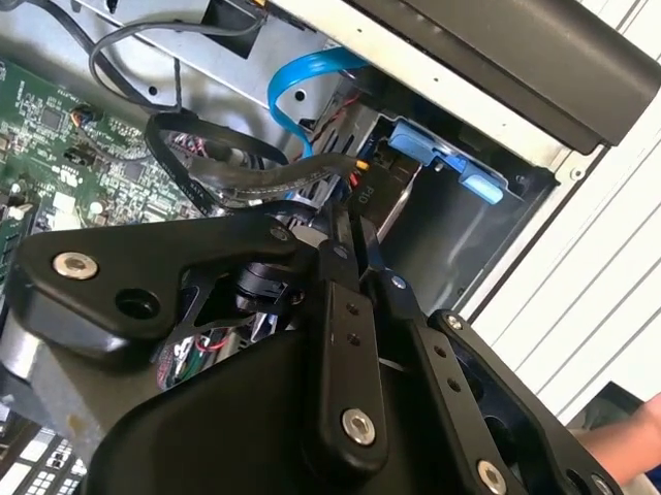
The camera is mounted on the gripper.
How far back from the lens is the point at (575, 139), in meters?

0.139 m.

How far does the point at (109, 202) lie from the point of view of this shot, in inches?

11.5 in.

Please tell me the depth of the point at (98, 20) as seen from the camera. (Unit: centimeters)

25.3 cm.

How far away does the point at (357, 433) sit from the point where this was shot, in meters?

0.064 m.

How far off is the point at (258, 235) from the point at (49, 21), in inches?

10.2 in.

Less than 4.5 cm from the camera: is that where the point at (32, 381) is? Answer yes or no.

No.

